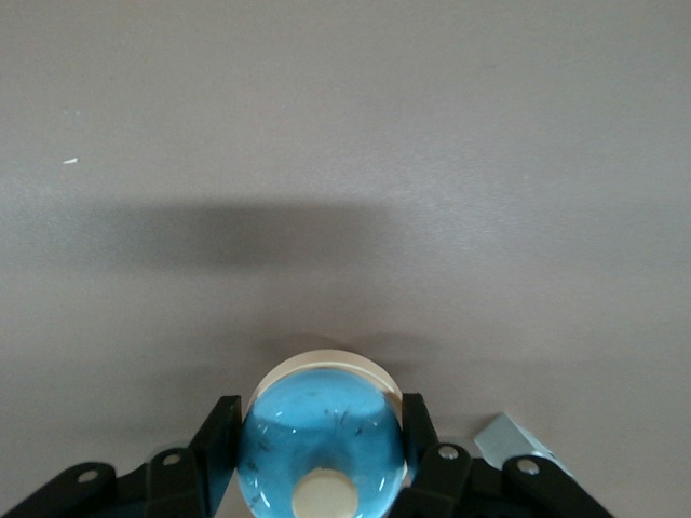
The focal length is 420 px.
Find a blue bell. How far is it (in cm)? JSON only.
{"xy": [322, 442], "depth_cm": 12.5}
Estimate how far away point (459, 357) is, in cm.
19.0
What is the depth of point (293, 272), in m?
0.186
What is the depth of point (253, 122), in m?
0.181
